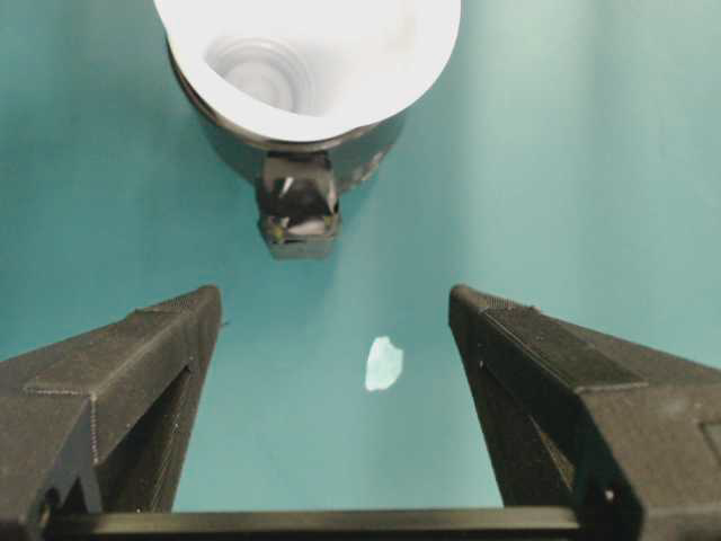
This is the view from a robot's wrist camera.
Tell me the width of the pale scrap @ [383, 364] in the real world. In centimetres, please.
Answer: 1.3 centimetres
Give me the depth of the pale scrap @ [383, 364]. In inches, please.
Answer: 9.4 inches
